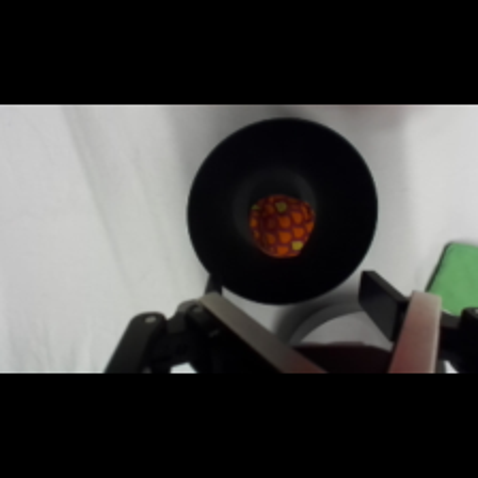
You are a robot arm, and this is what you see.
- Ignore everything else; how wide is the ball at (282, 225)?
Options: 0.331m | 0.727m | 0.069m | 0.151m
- 0.069m
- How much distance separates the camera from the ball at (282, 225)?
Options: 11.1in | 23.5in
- 11.1in
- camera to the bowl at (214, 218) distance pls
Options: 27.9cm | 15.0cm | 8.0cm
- 27.9cm
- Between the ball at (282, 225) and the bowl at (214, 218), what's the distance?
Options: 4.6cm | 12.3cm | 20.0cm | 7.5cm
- 7.5cm
